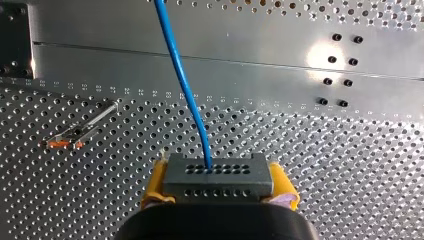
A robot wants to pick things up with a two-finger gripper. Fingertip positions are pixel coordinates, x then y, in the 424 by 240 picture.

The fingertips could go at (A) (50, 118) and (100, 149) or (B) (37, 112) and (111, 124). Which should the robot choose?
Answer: A

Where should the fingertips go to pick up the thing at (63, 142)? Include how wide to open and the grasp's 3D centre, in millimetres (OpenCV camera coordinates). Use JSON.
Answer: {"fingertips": [[71, 157], [80, 111]], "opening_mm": 55, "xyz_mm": [-148, 7, 325]}

